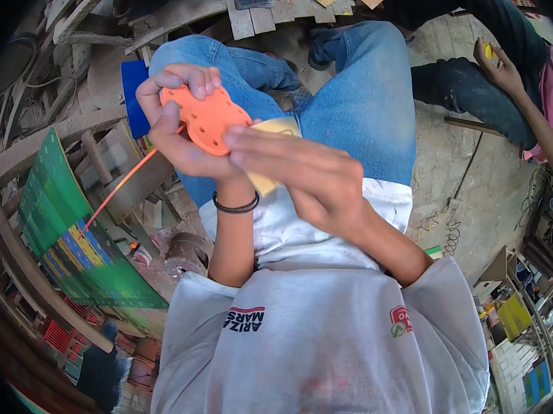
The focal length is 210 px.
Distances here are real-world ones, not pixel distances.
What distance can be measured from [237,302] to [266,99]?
10.66 inches

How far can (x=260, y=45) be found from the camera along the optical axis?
0.621 meters

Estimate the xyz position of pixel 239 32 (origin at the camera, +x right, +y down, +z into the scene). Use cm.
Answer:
(-9.7, -42.7, 38.4)

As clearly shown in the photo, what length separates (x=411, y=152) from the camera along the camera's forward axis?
28.0 centimetres

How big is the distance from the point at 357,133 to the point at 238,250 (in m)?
0.215

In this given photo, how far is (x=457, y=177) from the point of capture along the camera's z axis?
0.844 m

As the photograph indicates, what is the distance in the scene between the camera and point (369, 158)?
0.887 feet

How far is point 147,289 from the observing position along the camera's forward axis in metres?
0.316

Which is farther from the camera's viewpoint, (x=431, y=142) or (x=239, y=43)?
(x=431, y=142)

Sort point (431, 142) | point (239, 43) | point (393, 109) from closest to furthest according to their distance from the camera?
point (393, 109) → point (239, 43) → point (431, 142)

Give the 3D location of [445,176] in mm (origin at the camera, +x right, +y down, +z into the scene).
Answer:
(884, -169, 855)

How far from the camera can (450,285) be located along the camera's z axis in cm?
19.9

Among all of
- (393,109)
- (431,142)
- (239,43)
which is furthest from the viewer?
(431,142)

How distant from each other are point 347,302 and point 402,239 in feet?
0.363

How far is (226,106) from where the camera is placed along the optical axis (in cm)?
16.7

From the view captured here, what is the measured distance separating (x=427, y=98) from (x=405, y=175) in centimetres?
26.9

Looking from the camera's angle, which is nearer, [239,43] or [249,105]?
[249,105]

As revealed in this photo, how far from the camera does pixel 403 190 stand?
11.25 inches

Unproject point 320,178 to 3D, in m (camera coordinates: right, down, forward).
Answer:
(0.029, -0.019, 0.138)

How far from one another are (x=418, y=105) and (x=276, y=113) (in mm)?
807

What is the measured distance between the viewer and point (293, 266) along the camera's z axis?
28.6 cm

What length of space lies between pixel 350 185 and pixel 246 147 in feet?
0.255

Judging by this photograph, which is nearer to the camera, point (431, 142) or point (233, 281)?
point (233, 281)
